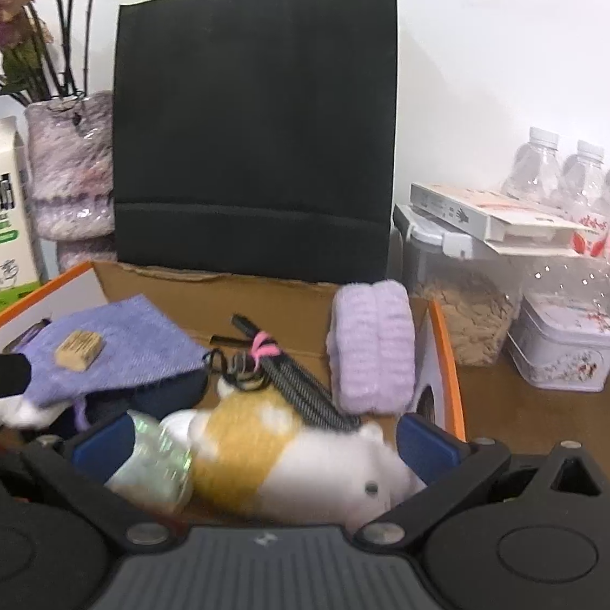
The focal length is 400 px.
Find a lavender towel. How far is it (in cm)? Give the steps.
Pixel: (372, 337)
Opposite edges: (370, 285), (370, 412)
Apparent size = 412 - 285 = 127 px
True size: about 8.9 cm
Distance from the camera = focal length * true size / apparent size = 400 * 8.9 / 127 = 28.0 cm
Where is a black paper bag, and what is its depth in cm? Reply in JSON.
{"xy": [254, 100], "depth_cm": 28.0}
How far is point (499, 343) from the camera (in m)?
0.32
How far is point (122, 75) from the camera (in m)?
0.29
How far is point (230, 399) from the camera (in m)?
0.22
